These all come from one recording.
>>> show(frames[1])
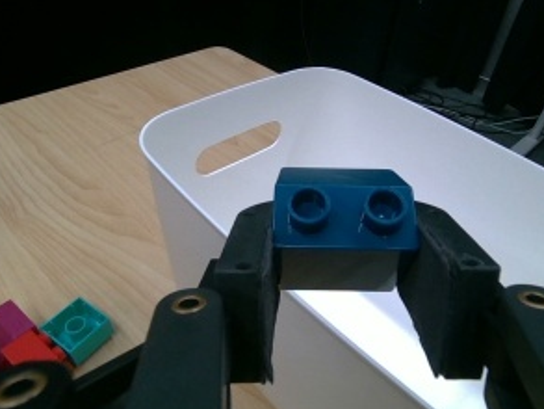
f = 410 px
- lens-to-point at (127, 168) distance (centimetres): 44.9
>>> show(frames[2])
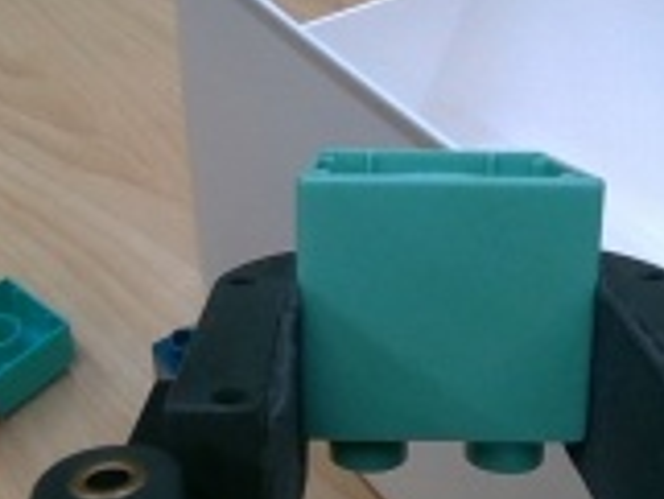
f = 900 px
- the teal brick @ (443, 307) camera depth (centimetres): 9.3
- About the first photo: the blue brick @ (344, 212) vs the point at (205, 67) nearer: blue brick @ (344, 212)
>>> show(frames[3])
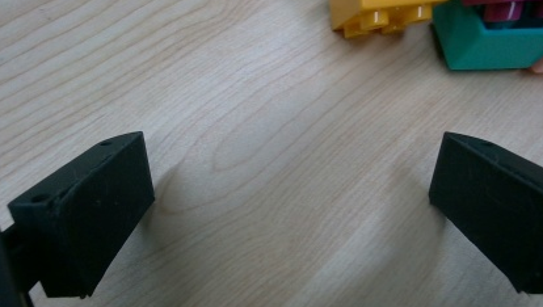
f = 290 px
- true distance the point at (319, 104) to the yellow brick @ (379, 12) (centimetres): 3.7
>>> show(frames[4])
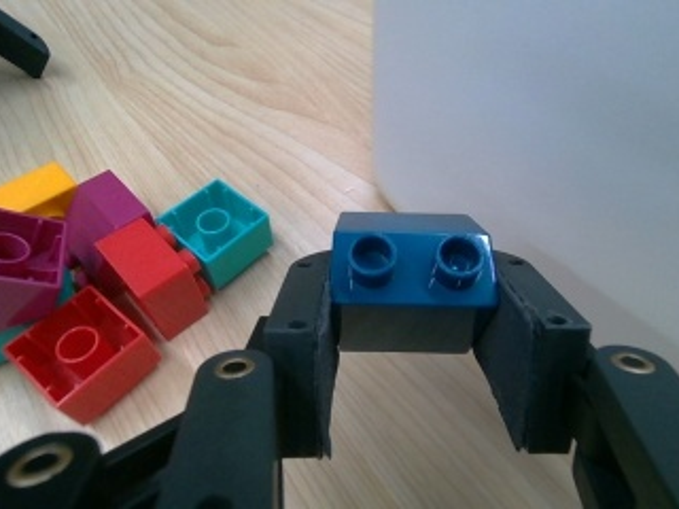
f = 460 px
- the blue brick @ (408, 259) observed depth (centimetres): 9.0
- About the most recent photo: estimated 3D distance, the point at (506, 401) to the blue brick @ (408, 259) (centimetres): 3.2
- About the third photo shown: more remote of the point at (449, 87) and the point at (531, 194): point at (449, 87)
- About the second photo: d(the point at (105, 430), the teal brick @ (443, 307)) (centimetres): 21.8
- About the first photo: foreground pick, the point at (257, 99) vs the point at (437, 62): point at (257, 99)
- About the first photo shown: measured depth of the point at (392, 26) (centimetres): 150.5
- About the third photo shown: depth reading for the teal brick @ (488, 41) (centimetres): 9.6
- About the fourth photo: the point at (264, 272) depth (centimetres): 19.6
